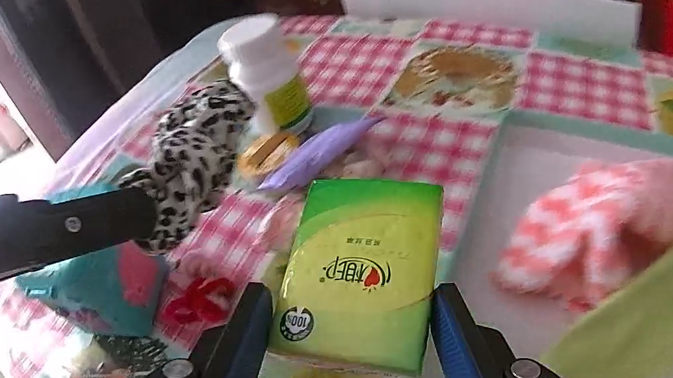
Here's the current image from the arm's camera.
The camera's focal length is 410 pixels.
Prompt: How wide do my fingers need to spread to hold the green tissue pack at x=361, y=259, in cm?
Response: ~4.5 cm

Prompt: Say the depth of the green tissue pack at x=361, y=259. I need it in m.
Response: ~0.119 m

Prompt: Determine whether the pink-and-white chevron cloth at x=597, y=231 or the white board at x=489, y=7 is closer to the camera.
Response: The pink-and-white chevron cloth

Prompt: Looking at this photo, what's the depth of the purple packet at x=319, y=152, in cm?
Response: ~27.1 cm

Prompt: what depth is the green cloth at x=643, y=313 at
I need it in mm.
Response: ~153 mm

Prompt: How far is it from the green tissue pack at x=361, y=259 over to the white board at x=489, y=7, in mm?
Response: ~440 mm

